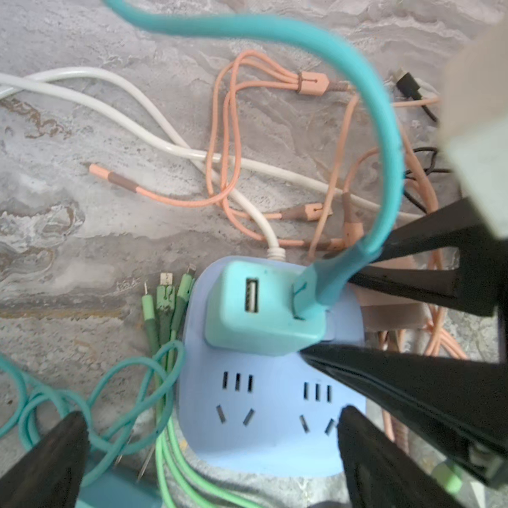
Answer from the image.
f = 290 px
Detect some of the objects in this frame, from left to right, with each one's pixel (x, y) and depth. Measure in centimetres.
green charging cable: [148, 313], 16.3 cm
green charging cable: [165, 300], 16.8 cm
green charging cable: [168, 453], 15.3 cm
teal usb charger: [249, 310], 10.2 cm
white power cord: [276, 253], 17.0 cm
blue power strip: [278, 416], 13.9 cm
orange charging cable: [312, 84], 22.4 cm
teal charging cable: [321, 285], 8.7 cm

